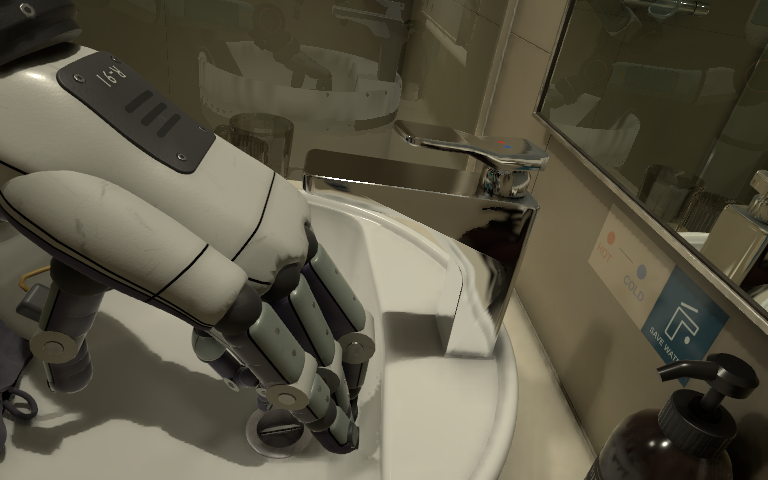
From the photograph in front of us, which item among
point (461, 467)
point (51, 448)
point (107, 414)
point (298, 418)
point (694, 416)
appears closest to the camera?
point (298, 418)

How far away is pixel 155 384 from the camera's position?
47.0cm

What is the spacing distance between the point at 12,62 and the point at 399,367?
0.988 ft

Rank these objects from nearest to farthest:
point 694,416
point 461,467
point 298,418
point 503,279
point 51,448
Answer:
point 298,418, point 694,416, point 461,467, point 503,279, point 51,448

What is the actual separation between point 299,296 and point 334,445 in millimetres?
57

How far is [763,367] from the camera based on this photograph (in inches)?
10.72

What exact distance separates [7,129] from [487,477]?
281mm

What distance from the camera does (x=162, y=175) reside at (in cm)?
13.6

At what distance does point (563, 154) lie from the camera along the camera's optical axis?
52.3 cm

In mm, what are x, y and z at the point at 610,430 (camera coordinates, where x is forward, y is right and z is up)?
(399, 181, -152)

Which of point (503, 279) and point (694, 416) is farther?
point (503, 279)

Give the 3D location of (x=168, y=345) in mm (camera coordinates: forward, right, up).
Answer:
(505, -218, -106)

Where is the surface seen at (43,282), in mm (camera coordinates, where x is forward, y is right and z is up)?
(459, -313, -39)

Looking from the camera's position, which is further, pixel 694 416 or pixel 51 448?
pixel 51 448

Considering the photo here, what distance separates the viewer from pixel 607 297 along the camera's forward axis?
1.381 ft

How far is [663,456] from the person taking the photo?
266 millimetres

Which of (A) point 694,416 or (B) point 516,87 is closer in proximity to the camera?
(A) point 694,416

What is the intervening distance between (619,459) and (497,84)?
1.934 feet

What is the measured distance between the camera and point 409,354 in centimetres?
38.4

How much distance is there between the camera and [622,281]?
402 millimetres

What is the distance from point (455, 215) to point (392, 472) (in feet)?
0.530

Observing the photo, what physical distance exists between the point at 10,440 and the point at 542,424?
41.8 centimetres

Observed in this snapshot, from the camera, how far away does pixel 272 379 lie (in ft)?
0.490
